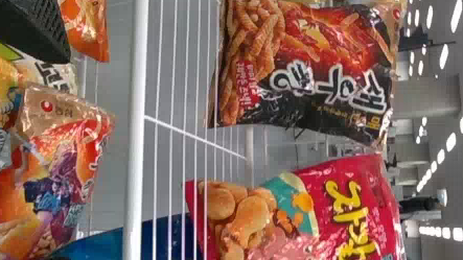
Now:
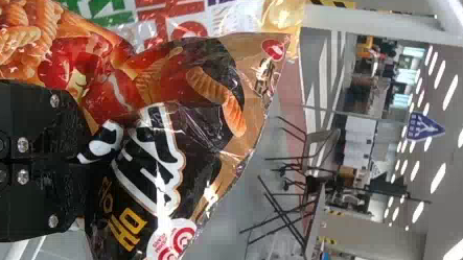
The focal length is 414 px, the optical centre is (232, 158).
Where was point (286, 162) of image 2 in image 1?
hidden
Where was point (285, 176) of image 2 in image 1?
hidden
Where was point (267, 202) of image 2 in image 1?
hidden
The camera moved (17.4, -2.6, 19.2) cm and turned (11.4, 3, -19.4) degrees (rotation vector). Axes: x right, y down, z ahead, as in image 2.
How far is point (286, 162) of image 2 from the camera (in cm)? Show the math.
In image 1: hidden, so can't triangulate
Estimated depth ~ 533.8 cm
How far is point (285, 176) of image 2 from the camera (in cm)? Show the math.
In image 1: hidden, so can't triangulate
Estimated depth ~ 553.4 cm
